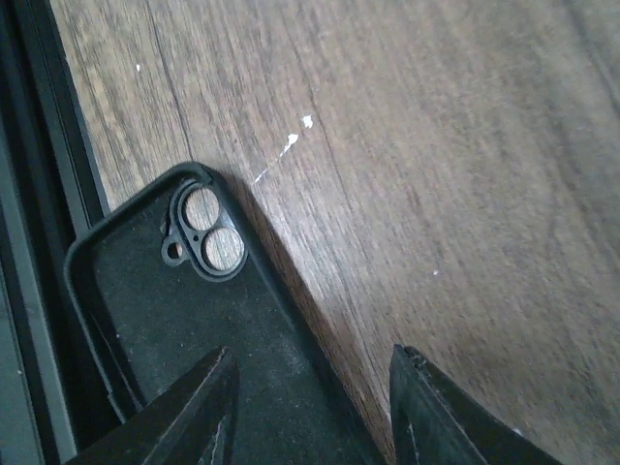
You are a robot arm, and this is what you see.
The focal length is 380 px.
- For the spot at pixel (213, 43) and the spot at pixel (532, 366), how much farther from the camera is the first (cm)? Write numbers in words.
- Four centimetres.
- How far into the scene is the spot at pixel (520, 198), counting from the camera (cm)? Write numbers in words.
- Twelve centimetres.
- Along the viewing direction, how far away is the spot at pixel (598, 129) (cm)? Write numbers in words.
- Eleven centimetres.
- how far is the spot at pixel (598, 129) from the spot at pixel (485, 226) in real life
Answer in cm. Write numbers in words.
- Four centimetres.
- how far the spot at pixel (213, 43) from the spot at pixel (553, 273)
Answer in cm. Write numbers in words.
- Fifteen centimetres.
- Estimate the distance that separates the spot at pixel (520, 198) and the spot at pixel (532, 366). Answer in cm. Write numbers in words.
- Five centimetres.
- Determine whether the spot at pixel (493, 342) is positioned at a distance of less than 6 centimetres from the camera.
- Nope.
